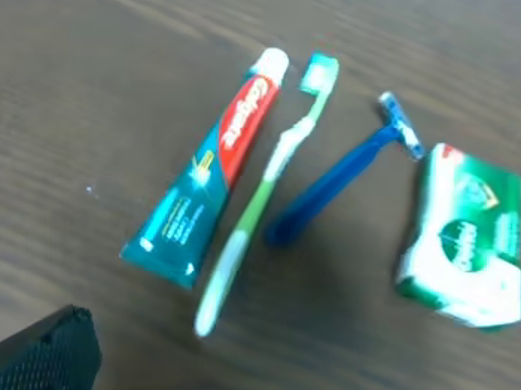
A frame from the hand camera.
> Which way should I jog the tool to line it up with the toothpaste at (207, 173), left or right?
left
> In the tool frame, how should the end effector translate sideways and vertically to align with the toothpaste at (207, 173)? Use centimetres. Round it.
left 5, down 4
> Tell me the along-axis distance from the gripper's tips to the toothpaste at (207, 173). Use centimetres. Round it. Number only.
14
